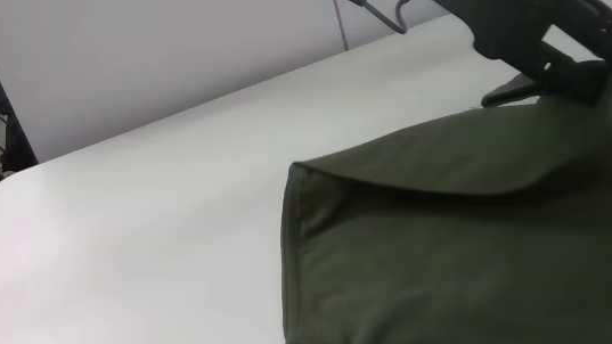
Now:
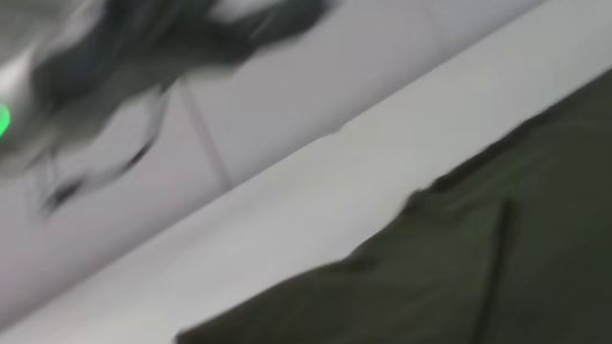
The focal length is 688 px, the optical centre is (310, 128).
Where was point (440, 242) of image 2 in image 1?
[581, 137]
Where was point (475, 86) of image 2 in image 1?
out of view
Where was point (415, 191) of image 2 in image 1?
hidden
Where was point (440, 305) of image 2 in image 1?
[574, 199]
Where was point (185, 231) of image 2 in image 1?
[296, 82]
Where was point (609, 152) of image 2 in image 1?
out of view
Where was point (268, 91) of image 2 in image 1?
out of view
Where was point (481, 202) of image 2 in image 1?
out of view
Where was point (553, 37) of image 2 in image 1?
out of view
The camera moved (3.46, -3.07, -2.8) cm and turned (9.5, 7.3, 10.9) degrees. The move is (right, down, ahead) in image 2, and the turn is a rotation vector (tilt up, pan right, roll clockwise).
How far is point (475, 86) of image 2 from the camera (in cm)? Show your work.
In image 1: out of view, so can't triangulate
Depth by eye: about 88.2 cm
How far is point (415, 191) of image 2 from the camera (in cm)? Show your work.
In image 1: hidden, so can't triangulate
Depth by eye: about 65.5 cm
